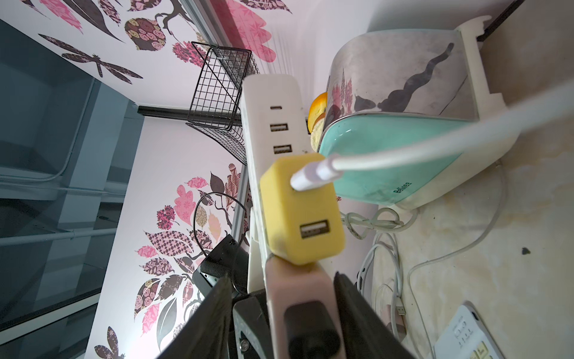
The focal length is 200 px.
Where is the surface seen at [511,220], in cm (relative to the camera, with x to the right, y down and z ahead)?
(22.9, 4.4, 19.9)

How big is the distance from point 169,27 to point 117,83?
421mm

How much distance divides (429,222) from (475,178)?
0.366 ft

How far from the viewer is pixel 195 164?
0.773m

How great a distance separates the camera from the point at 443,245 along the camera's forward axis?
11.50 inches

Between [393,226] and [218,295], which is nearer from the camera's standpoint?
[218,295]

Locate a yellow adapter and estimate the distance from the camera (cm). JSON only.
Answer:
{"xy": [299, 214], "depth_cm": 7.8}

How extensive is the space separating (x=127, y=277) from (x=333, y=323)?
94.2 centimetres

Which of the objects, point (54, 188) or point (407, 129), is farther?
point (54, 188)

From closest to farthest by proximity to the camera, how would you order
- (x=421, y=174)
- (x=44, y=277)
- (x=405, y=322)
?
(x=421, y=174) → (x=405, y=322) → (x=44, y=277)

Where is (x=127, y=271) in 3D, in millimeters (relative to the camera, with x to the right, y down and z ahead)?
(-564, 343, 744)

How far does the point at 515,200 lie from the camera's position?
7.76 inches

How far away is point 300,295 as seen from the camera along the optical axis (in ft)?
0.237

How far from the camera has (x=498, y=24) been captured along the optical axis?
0.256 metres

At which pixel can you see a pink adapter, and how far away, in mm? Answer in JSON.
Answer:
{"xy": [298, 298], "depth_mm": 72}

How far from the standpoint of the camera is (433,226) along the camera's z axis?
0.322m

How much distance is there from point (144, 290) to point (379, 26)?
3.231 ft

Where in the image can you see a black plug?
(310, 329)

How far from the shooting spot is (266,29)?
1.250 ft

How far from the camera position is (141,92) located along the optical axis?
71.9 centimetres
